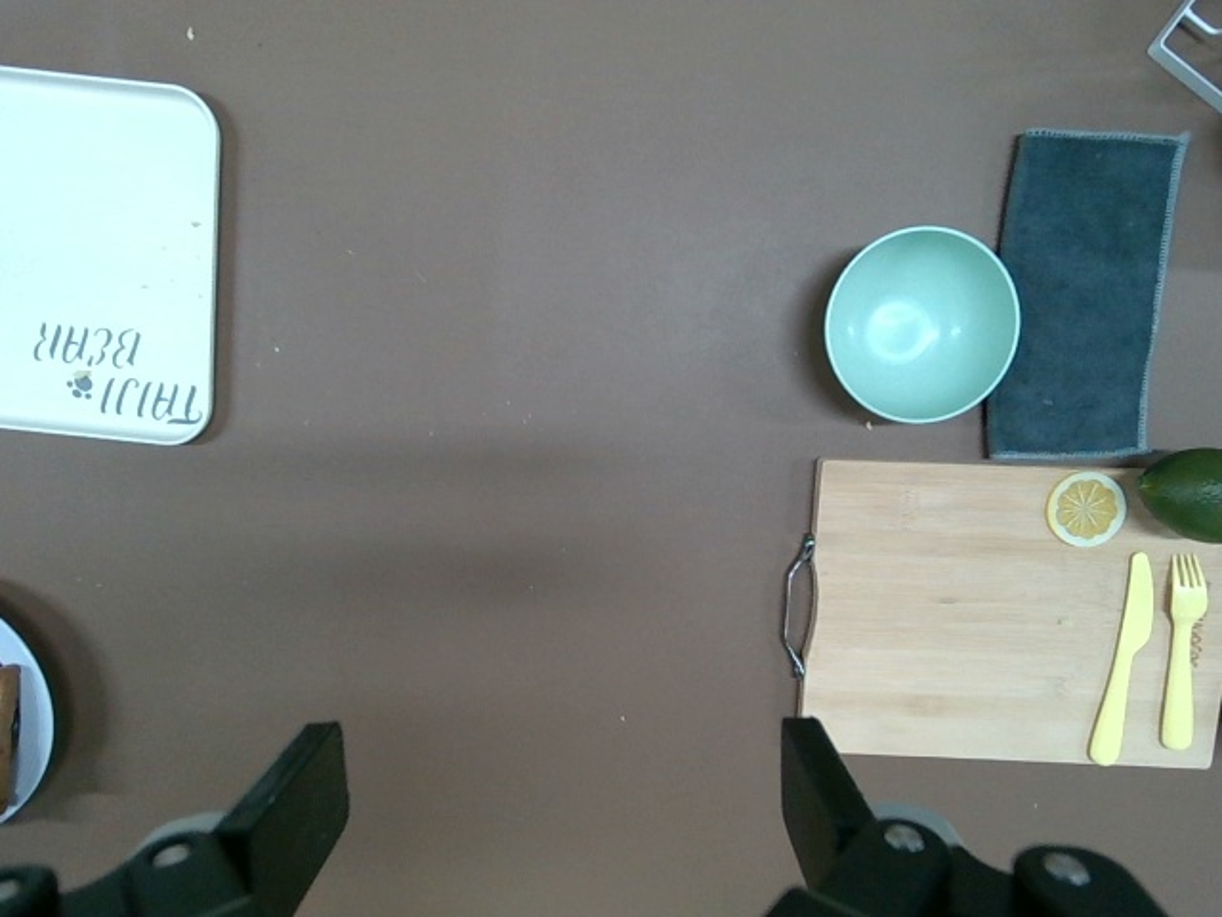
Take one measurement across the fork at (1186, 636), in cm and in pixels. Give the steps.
Physical size ≈ 15.7 cm
Edges: (1178, 749), (1192, 555)
Size in pixels = √((1192 - 1178)² + (749 - 555)²) = 195 px
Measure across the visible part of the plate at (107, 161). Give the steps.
Physical size ≈ 26.8 cm
Edges: (109, 79), (109, 438)
Size in pixels = 438 - 79 = 359 px
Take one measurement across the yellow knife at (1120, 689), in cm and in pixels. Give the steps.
Physical size ≈ 16.8 cm
Edges: (1103, 765), (1149, 560)
Size in pixels = √((1149 - 1103)² + (765 - 560)²) = 210 px
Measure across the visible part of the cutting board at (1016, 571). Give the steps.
Physical size ≈ 23.8 cm
Edges: (1008, 760), (1021, 466)
Size in pixels = √((1021 - 1008)² + (760 - 466)²) = 294 px
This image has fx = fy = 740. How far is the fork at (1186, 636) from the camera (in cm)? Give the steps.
Depth = focal length · physical size / size in pixels = 740 · 15.7 / 195 = 59.6 cm
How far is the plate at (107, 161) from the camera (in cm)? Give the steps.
Depth = focal length · physical size / size in pixels = 740 · 26.8 / 359 = 55.2 cm
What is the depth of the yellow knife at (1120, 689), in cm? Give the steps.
Depth = focal length · physical size / size in pixels = 740 · 16.8 / 210 = 59.2 cm
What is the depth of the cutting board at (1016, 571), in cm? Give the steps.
Depth = focal length · physical size / size in pixels = 740 · 23.8 / 294 = 59.9 cm
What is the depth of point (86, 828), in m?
0.618
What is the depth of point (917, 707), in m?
0.585
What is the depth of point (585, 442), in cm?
57.2
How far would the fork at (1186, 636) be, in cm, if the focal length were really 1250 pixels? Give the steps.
Depth = focal length · physical size / size in pixels = 1250 · 15.7 / 195 = 100.6 cm
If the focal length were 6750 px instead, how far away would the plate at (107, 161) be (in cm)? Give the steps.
Depth = focal length · physical size / size in pixels = 6750 · 26.8 / 359 = 503.9 cm
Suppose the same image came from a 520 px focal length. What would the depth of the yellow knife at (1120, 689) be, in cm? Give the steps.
Depth = focal length · physical size / size in pixels = 520 · 16.8 / 210 = 41.6 cm
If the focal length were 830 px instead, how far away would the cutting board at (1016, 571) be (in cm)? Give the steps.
Depth = focal length · physical size / size in pixels = 830 · 23.8 / 294 = 67.2 cm
